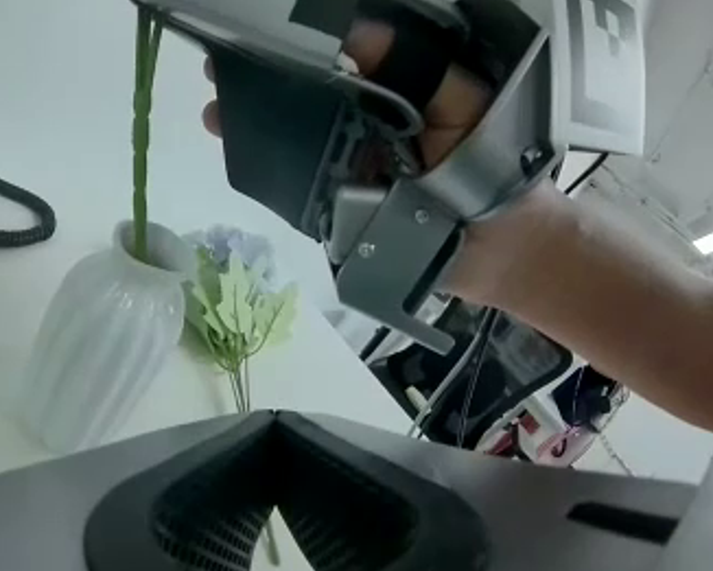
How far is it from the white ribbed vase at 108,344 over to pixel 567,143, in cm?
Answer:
Close to 18.8 centimeters.
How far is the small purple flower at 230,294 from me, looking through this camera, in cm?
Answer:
24.9 centimeters from the camera.
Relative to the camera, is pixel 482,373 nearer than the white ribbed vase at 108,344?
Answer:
No.
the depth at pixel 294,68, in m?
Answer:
I'd estimate 0.101 meters.
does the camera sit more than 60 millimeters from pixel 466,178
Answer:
Yes.
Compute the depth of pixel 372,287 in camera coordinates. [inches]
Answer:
The camera is 5.3 inches from pixel 372,287.
